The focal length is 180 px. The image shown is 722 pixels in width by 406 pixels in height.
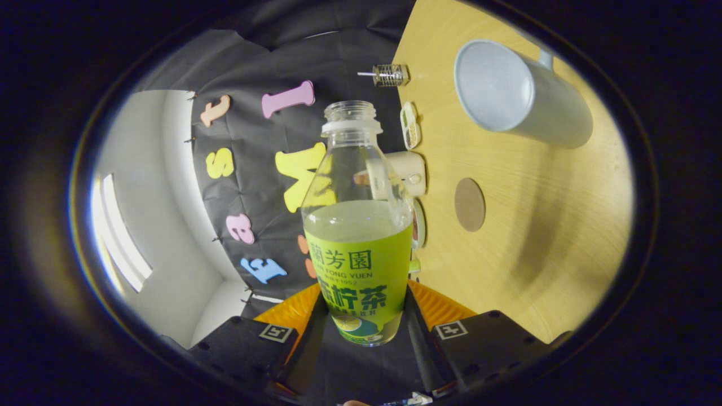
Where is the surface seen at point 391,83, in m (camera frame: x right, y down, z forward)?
(0.089, -0.491, 0.481)

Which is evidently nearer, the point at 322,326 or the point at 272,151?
the point at 322,326

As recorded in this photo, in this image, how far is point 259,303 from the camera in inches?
40.65

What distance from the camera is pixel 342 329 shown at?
0.11 metres

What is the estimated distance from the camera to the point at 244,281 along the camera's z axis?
1198 mm

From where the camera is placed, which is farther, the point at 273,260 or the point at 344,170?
the point at 273,260

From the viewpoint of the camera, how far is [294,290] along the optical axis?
3.686 ft

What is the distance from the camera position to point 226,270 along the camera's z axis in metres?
1.16

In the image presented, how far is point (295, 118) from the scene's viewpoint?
0.69 m

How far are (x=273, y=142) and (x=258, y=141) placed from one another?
97mm

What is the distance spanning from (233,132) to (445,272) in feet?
4.05

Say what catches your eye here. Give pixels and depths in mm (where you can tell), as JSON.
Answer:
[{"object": "round brown coaster", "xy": [469, 203], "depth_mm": 352}, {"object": "bottle", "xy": [358, 236], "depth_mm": 81}, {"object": "wooden table", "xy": [541, 236]}, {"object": "white cup", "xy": [507, 91]}, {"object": "bright window", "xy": [120, 236]}, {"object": "white appliance", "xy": [409, 172], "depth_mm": 562}]

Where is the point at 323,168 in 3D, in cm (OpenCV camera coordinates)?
(-2.2, -2.3, 9.2)

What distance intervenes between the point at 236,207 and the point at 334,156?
3.686 feet

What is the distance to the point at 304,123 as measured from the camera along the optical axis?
0.70m

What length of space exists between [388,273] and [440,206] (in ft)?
1.62

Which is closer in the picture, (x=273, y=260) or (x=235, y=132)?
(x=235, y=132)

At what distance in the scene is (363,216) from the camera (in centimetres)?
8.3
